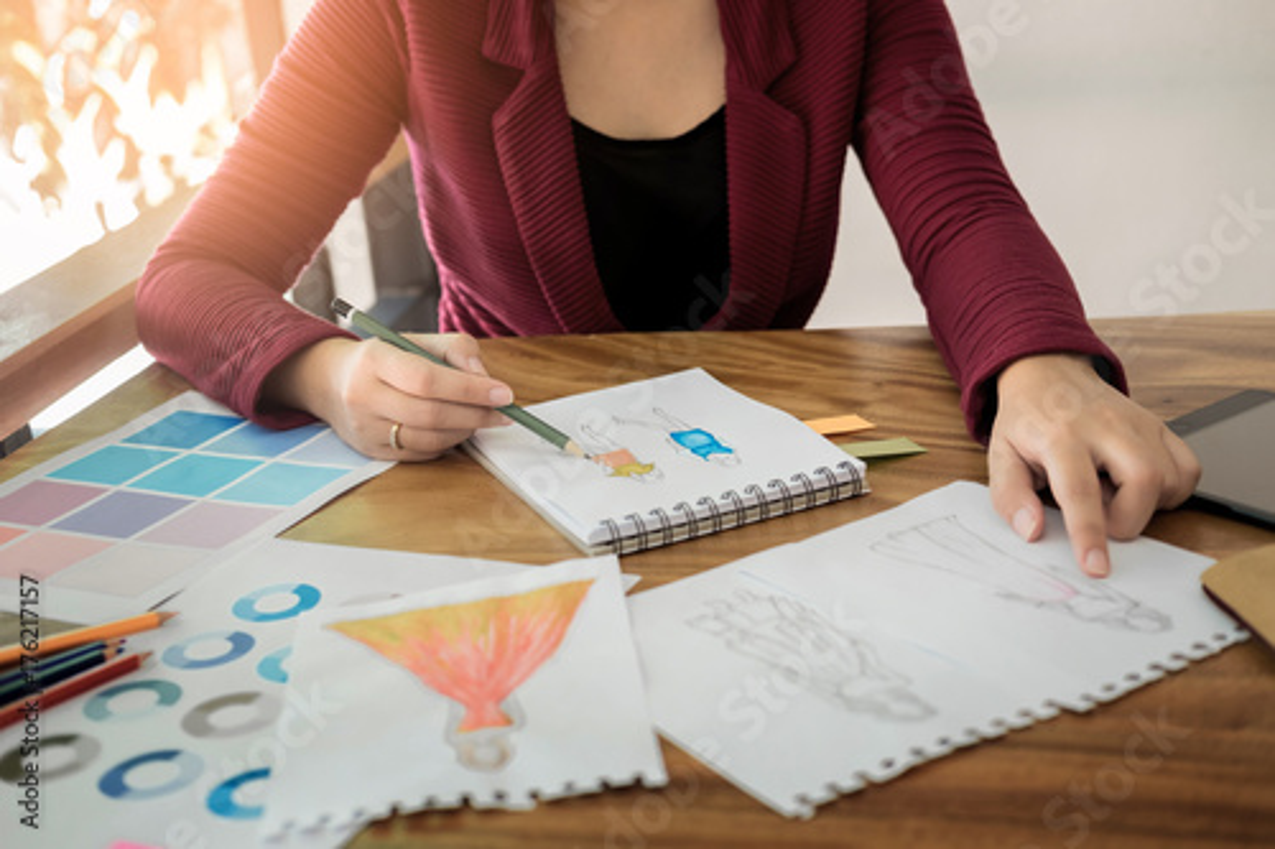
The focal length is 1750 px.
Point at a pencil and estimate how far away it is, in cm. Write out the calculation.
Position in the image: (422, 353)
Endpoints: (332, 302), (587, 455)
Apparent size = √((587 - 332)² + (455 - 302)²) = 297 px
True size ≈ 15.5 cm
Depth = focal length × true size / apparent size = 1750 × 15.5 / 297 = 91.3 cm
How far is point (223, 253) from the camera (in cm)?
108.7
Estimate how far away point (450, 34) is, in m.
1.122
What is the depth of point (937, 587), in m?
0.780
